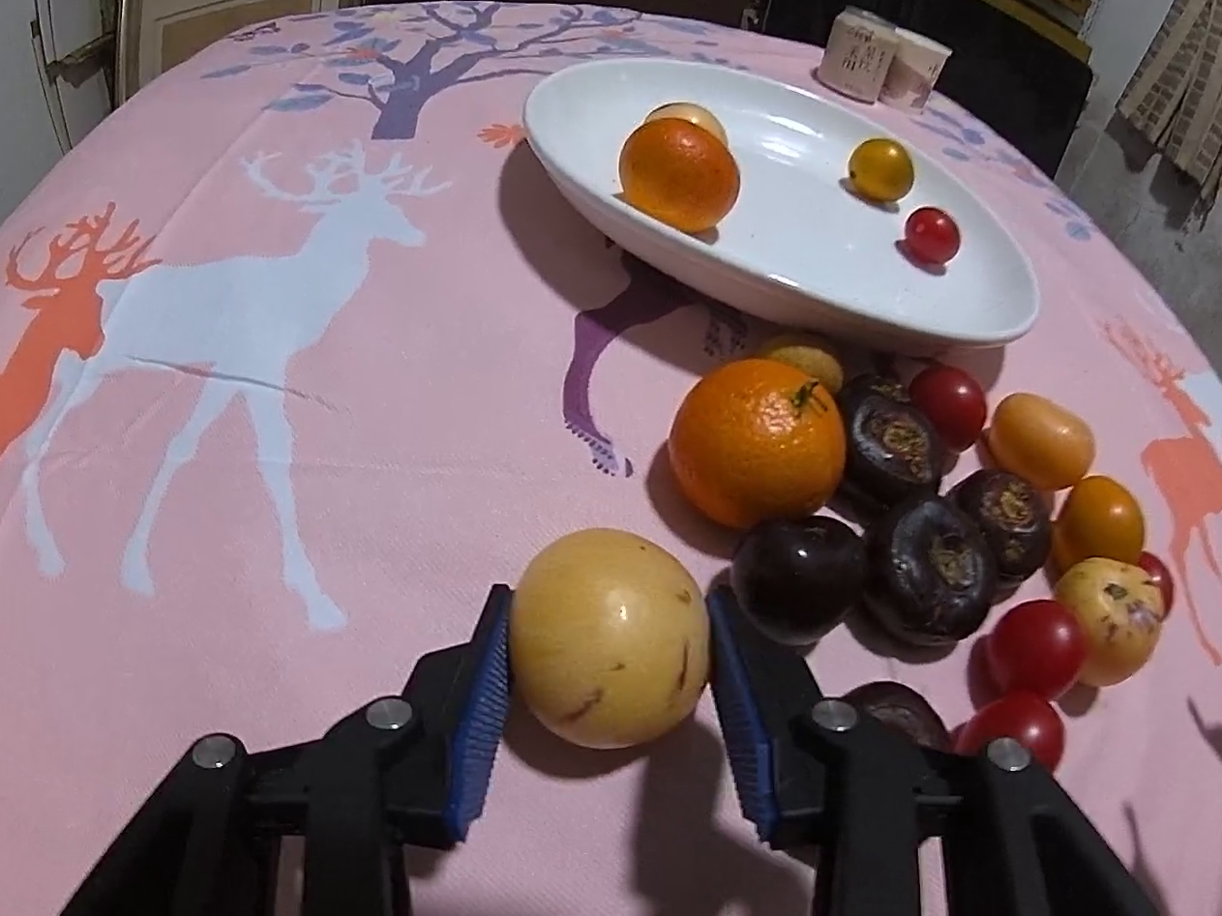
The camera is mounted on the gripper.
To get the tomato at x=1034, y=650 over to the large pale yellow fruit at x=610, y=624, would it have to go right or left in the image? Left
Pretend the robot grabs the large pale yellow fruit at x=610, y=624 and brings it to the white plate at x=809, y=257. Does the gripper carry it left or right in the frame? Right
Which way, up or down in the image, would the white plate at x=809, y=257 have to slide to end up at the tomato at x=1034, y=650? Down
Considering only the vertical axis of the image, is the white plate at x=809, y=257 down or up from the large pale yellow fruit at x=610, y=624? Up
With the gripper camera view in mind, would the large pale yellow fruit at x=610, y=624 be wider than 0.058 m? No
